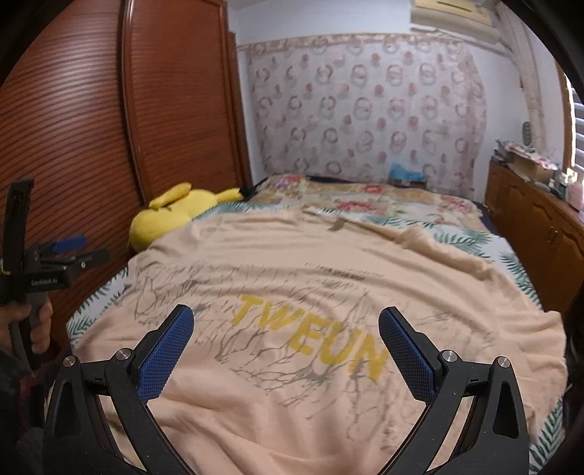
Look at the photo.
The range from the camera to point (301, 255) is 32.2 centimetres.
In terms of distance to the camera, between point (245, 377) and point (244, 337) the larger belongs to point (244, 337).
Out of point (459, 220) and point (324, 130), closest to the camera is point (459, 220).
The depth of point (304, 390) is 15.6 centimetres.
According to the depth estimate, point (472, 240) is 30.3 centimetres from the camera.
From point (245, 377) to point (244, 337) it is 4.7 centimetres.
